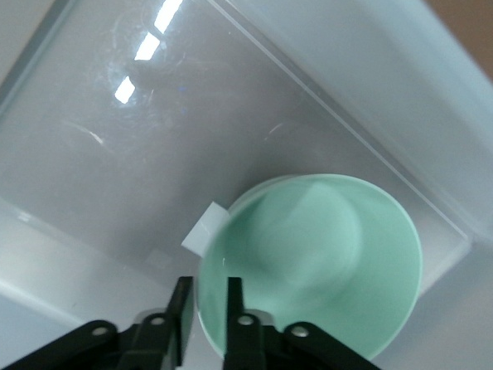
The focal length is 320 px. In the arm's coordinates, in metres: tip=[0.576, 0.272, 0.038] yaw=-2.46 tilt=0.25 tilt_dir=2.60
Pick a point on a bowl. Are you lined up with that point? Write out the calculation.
Bowl: pixel (319, 261)
Spot straight below the gripper: (209, 283)
Offset right in the picture: about 0.070 m
Offset up in the picture: about -0.008 m (as if seen from straight overhead; perspective puts the point's pixel above the landing spot)
Picture right, in the arm's axes = (cos(yaw), sin(yaw)) = (cos(-2.46), sin(-2.46)) = (-0.777, -0.630)
Picture up, in the arm's axes = (-sin(yaw), cos(yaw)) = (0.630, -0.777)
Move = offset right * picture right + offset up * picture up = 0.070 * (-0.777, -0.630) + (-0.008) * (0.630, -0.777) = (-0.059, -0.038) m
Goal = tip + move = (0.576, 0.272) + (-0.059, -0.038) = (0.517, 0.234) m
Distance to move = sqrt((-0.059)^2 + (-0.038)^2) = 0.070 m
Lined up (within 0.02 m)? 0.070 >= 0.02, so no
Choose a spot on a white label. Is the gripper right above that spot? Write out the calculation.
White label: pixel (203, 228)
Spot straight below the gripper: (209, 283)
Offset right in the picture: about -0.002 m
Offset up in the picture: about 0.013 m
Picture right, in the arm's axes = (cos(yaw), sin(yaw)) = (cos(-2.46), sin(-2.46)) = (-0.777, -0.630)
Picture up, in the arm's axes = (-sin(yaw), cos(yaw)) = (0.630, -0.777)
Move = offset right * picture right + offset up * picture up = -0.002 * (-0.777, -0.630) + 0.013 * (0.630, -0.777) = (0.010, -0.009) m
Goal = tip + move = (0.576, 0.272) + (0.010, -0.009) = (0.586, 0.263) m
Distance to move = sqrt(0.010^2 + (-0.009)^2) = 0.013 m
Lined up (within 0.02 m)? 0.013 < 0.02, so yes
